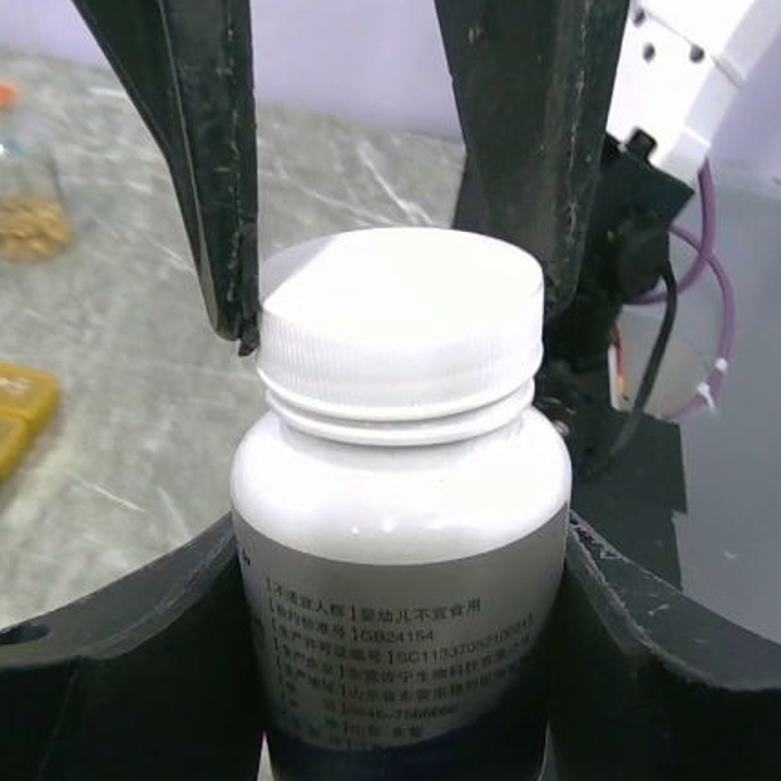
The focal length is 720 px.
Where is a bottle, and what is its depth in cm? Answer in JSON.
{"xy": [400, 477], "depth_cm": 8.7}
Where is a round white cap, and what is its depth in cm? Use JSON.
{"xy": [393, 322], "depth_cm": 8.2}
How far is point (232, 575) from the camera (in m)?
0.105
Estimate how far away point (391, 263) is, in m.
0.095
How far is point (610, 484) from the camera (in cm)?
39.7
